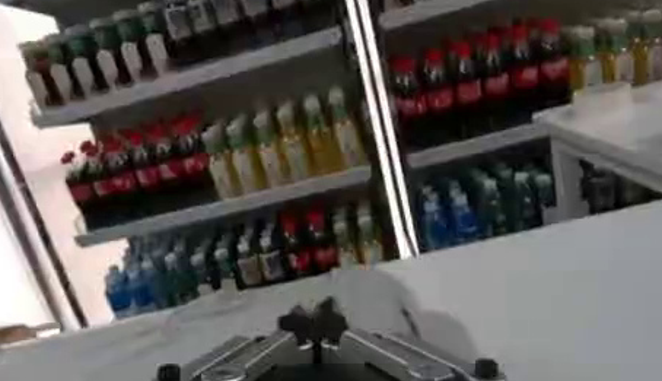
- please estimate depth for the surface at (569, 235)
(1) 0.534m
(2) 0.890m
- (1) 0.534m
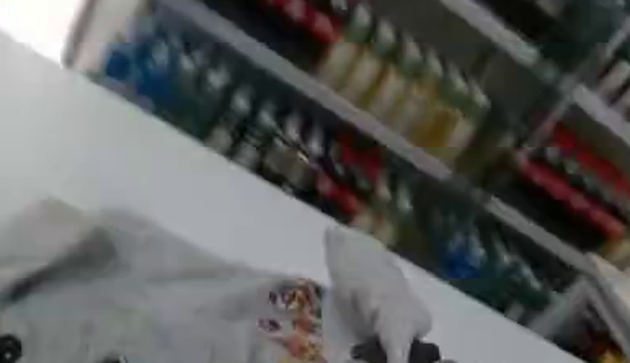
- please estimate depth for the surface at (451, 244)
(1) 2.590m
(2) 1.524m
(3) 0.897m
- (2) 1.524m
